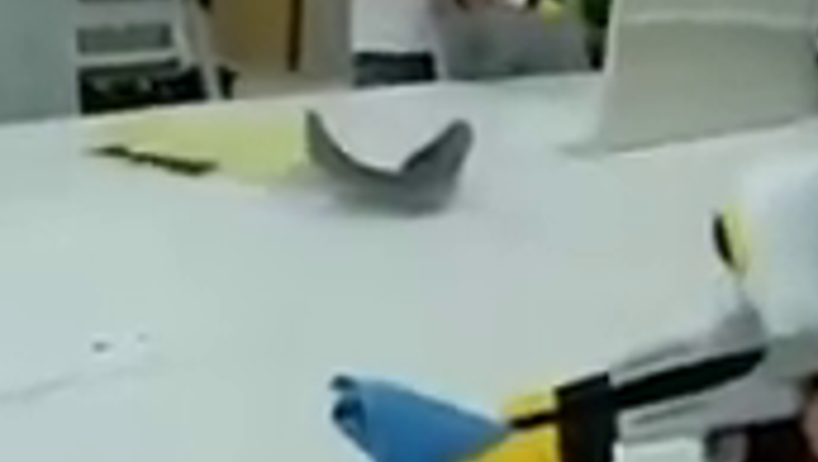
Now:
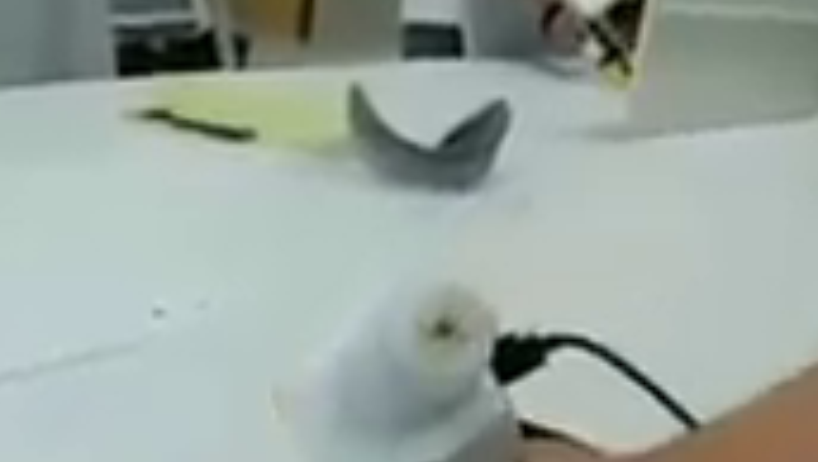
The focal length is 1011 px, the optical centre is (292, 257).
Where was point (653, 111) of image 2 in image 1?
[624, 125]
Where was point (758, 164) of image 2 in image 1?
[736, 173]
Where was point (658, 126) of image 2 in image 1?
[629, 140]
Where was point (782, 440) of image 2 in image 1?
moved
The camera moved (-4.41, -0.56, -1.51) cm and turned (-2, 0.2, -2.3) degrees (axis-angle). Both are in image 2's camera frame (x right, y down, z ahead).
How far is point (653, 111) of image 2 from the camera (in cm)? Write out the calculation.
Same point in image 1: (624, 125)
Lens distortion: too large to triangulate
Depth by eye: about 136.5 cm
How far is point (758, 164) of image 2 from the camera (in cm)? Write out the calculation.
Same point in image 1: (736, 173)
Lens distortion: too large to triangulate
Depth by eye: about 133.6 cm
